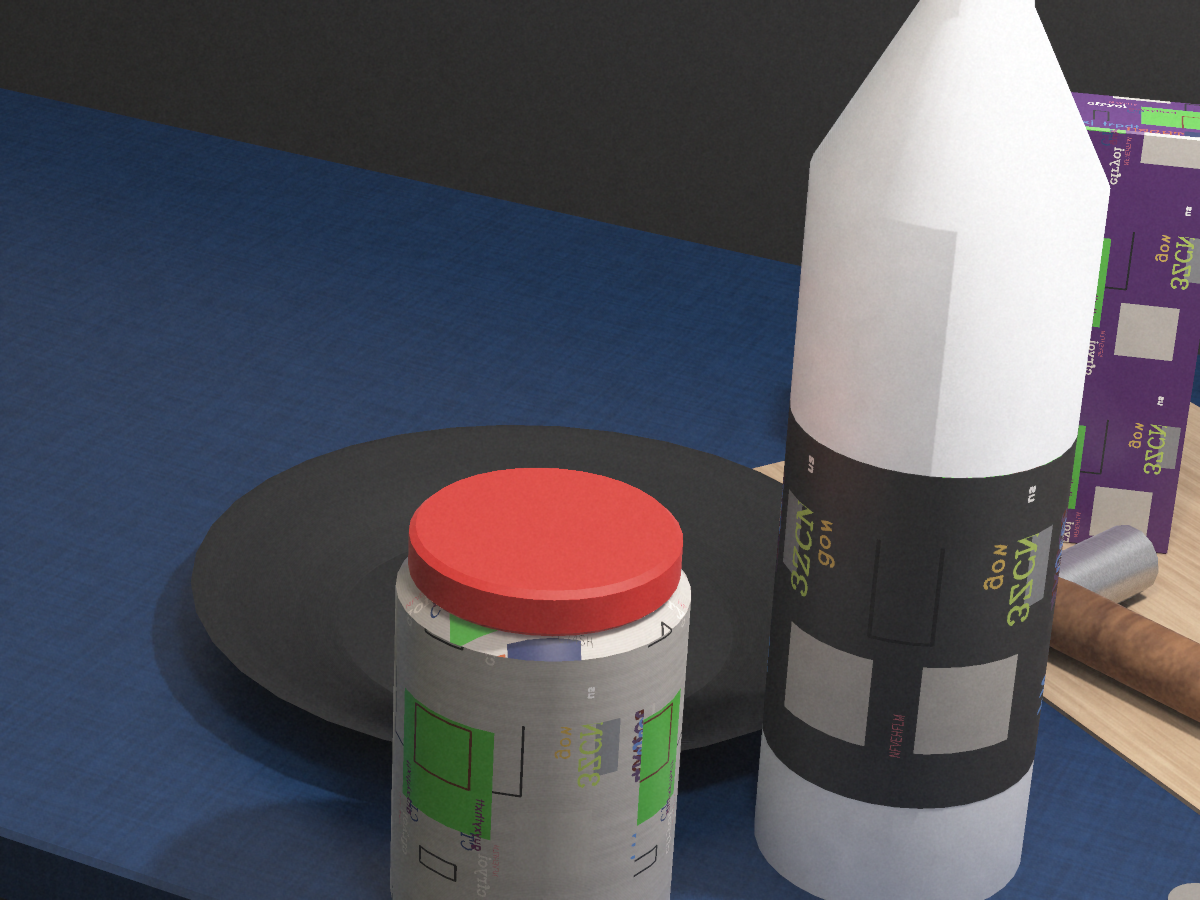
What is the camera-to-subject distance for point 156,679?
1.035m

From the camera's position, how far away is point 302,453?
3.931 feet

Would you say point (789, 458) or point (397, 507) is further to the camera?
point (397, 507)

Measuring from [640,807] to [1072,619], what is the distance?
0.249 m

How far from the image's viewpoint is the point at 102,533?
1129mm

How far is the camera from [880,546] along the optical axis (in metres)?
0.874

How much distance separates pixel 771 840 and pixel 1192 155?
1.029 feet

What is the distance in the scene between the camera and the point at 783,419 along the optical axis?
1.248m

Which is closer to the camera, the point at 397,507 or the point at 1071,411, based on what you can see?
the point at 1071,411

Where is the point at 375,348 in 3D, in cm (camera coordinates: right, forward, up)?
(-9.9, 129.3, 4.5)

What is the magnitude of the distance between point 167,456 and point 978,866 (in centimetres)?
41.4

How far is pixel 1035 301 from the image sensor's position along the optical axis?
840 millimetres

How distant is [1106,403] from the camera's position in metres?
1.127

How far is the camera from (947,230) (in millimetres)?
826

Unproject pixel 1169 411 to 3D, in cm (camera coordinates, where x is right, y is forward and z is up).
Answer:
(21.8, 112.4, 1.5)

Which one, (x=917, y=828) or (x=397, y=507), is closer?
(x=917, y=828)

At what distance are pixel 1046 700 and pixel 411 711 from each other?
0.924 feet
